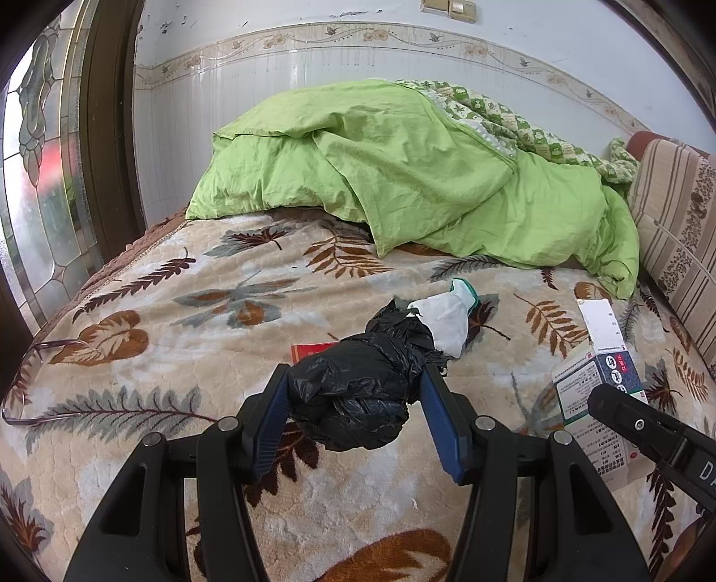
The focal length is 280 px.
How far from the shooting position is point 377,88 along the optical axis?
46.7cm

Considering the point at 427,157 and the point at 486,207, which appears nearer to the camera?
the point at 427,157

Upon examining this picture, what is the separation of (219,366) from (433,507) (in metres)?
0.22

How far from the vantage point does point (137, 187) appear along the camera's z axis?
66.8 centimetres

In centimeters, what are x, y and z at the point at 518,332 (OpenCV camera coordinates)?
(20.5, 4.3, 30.4)

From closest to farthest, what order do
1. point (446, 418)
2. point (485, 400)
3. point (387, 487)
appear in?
point (446, 418) → point (387, 487) → point (485, 400)

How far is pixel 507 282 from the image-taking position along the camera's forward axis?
0.41 meters

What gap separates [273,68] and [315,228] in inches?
23.03

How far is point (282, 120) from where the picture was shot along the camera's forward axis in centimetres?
42.9

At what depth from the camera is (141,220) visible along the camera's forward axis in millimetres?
727

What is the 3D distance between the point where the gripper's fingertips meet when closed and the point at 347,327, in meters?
0.16

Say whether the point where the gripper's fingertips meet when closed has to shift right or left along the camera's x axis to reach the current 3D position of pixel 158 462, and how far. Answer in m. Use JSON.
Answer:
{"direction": "left", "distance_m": 0.056}

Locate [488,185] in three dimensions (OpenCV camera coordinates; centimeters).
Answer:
(24.6, -21.1, 44.1)

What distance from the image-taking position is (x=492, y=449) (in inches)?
2.50

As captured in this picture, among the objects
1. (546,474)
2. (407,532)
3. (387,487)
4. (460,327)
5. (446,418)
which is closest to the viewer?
(546,474)

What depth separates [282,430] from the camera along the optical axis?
0.09 metres

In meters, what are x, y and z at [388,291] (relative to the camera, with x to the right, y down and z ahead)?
(0.040, -0.009, 0.353)

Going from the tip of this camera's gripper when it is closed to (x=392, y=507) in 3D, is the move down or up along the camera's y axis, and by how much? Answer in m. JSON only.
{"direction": "down", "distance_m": 0.105}

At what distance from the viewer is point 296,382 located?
104 mm

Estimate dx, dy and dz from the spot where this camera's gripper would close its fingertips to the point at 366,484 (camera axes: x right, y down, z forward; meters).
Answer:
(0.007, 0.093, 0.027)

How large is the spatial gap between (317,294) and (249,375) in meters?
0.14

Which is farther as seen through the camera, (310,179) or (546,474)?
(310,179)

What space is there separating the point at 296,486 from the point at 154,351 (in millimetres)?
206

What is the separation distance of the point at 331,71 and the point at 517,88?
57.0cm

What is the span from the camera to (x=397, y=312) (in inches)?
5.87

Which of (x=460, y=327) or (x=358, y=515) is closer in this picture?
(x=358, y=515)

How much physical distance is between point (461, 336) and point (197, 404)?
9.82 inches
